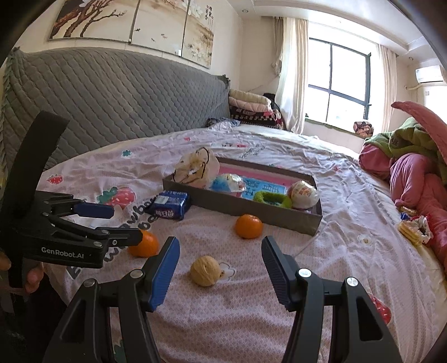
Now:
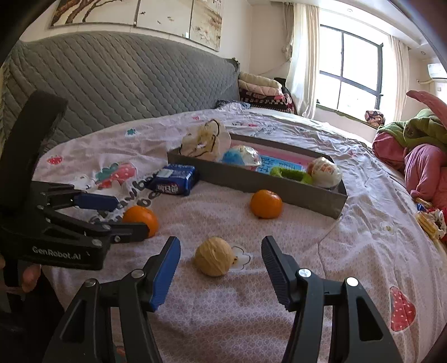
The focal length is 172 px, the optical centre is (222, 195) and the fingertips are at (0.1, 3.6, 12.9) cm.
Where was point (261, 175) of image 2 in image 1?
[245, 201]
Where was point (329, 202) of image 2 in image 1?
[306, 222]
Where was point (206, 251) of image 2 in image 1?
[198, 266]
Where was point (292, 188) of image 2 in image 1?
[272, 211]
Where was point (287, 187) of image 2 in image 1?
[268, 210]
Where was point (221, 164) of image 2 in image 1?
[210, 191]
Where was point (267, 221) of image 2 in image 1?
[249, 241]
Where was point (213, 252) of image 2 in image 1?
[204, 267]
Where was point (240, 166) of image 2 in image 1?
[226, 193]
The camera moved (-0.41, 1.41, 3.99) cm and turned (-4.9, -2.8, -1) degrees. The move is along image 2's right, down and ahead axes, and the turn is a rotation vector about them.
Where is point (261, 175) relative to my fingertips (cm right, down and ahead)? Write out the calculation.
In image 1: (245, 201)
Lens distortion: small
With the camera's turn undone = (245, 201) rotated by (4.9, 2.8, 1) degrees = (254, 187)
Disparity in y = 187 − 175 = 12 px
Pixels from centre = 187 − 195 = -8 px
Depth = (focal length × move down − pixels from centre × move ahead) ÷ disparity = (172 × 1.41 − (-8) × 3.99) ÷ 12 = (242.52 − (-31.92)) ÷ 12 = 274.44 ÷ 12 = 22.9 cm
Right of the camera ≈ 5.4 cm
Down from the camera ≈ -2.7 cm
Offset = (right, down, depth) − fingertips = (5.4, -2.7, 22.9) − (0.1, 3.6, 12.9) = (5.3, -6.3, 10.0) cm
Between the fingers? no
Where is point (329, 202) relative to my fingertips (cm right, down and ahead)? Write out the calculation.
In image 1: (306, 222)
Lens distortion: too large to triangulate
Depth ≈ 20.2 cm
Right of the camera ≈ 14.8 cm
Down from the camera ≈ 1.0 cm
Offset = (right, down, depth) − fingertips = (14.8, 1.0, 20.2) − (0.1, 3.6, 12.9) = (14.7, -2.6, 7.3) cm
Between the fingers? no
